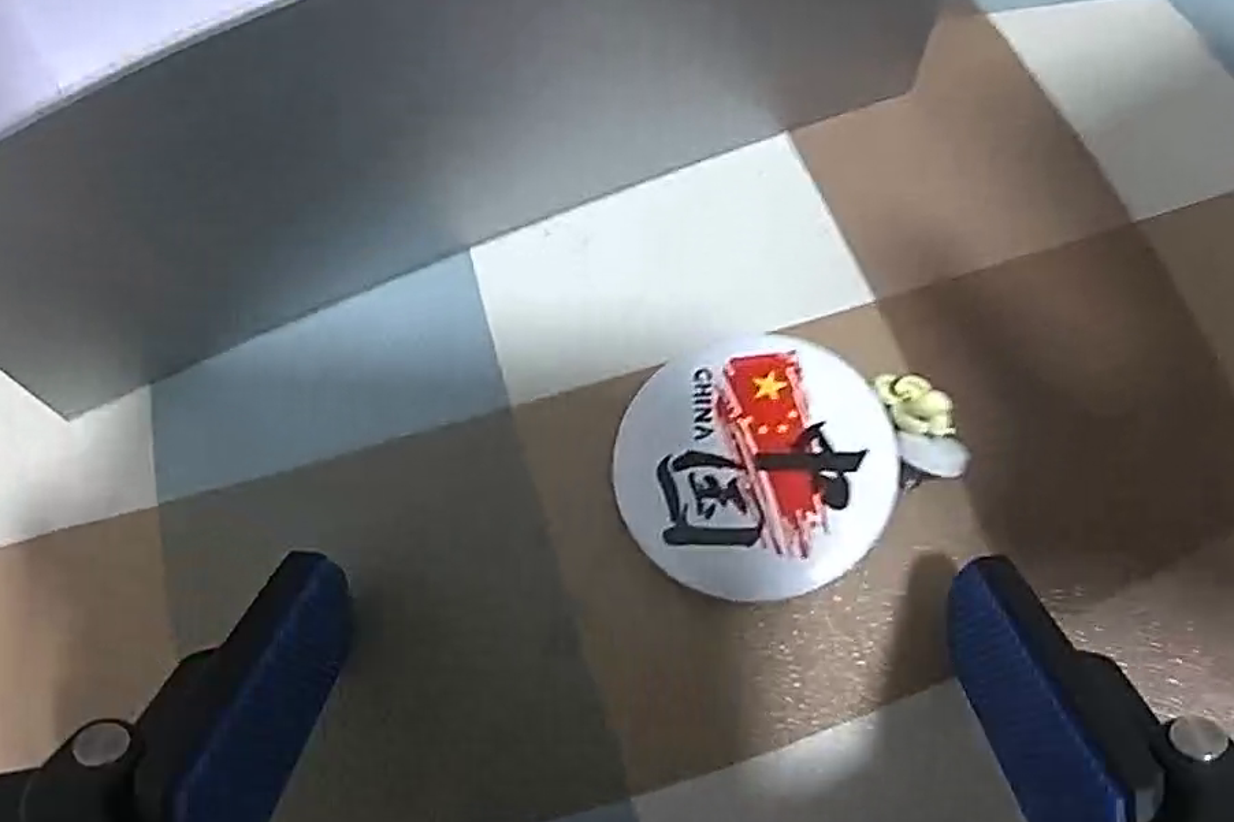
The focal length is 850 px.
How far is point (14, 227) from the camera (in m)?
0.090
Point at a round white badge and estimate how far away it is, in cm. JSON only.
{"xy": [750, 478], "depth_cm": 12.1}
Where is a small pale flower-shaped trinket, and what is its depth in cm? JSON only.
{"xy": [921, 423], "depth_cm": 12.3}
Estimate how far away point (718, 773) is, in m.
0.106
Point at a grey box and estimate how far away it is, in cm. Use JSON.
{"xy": [428, 101], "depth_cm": 11.2}
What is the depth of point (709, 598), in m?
0.118
